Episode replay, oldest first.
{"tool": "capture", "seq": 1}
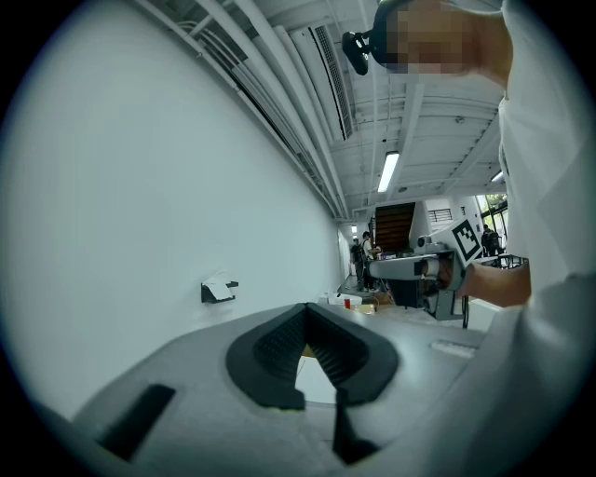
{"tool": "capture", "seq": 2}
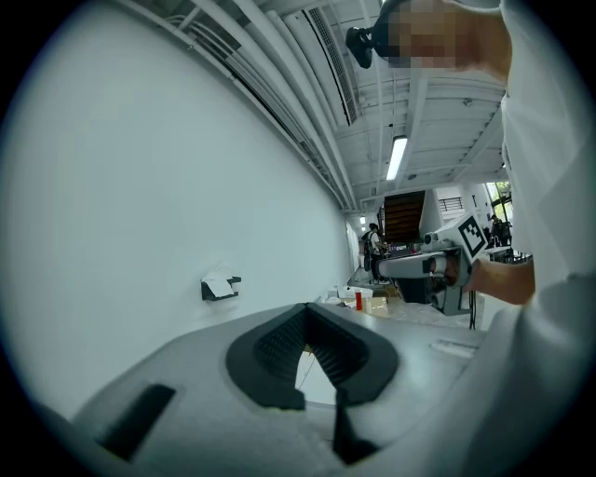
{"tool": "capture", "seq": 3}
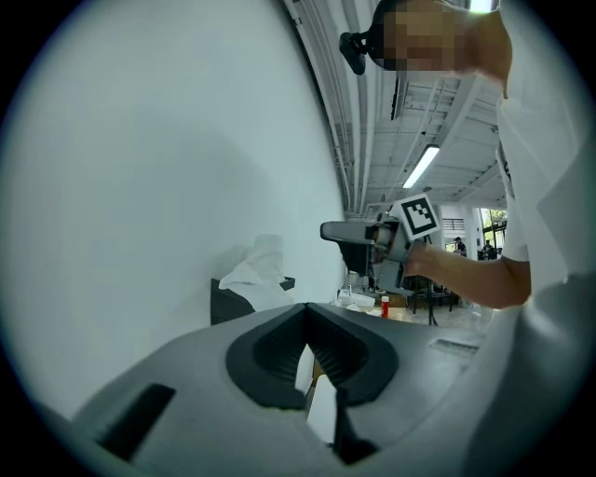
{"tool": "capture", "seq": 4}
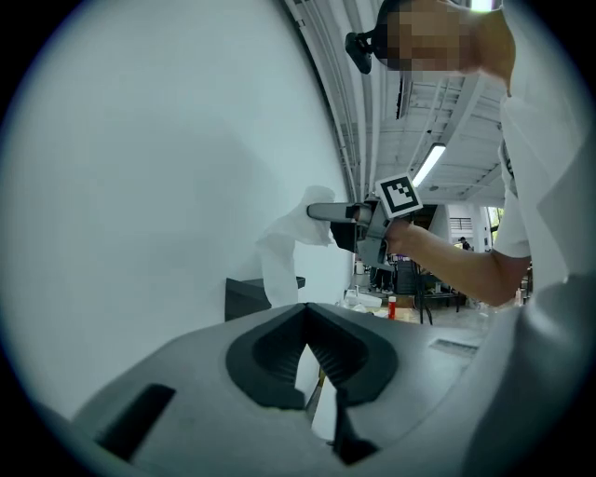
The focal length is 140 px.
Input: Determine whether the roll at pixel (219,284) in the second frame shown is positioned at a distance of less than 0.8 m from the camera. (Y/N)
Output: Y.
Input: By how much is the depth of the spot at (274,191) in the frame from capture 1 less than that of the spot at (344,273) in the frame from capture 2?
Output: 2.37 m.
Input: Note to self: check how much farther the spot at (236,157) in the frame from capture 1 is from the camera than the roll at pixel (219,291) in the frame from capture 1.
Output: Roughly 0.35 m.
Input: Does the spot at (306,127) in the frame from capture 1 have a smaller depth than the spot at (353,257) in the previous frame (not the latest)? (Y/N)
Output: N.
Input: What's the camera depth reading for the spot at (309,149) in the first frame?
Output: Roughly 1.62 m.
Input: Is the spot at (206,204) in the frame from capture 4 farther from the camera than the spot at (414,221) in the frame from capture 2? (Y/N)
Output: N.
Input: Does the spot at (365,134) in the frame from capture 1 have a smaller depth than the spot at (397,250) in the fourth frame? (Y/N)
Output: N.
